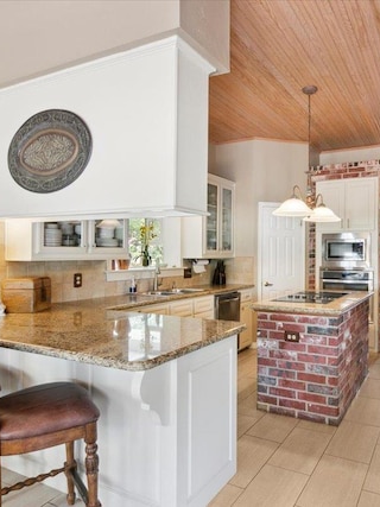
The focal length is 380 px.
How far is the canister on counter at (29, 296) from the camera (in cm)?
259.8
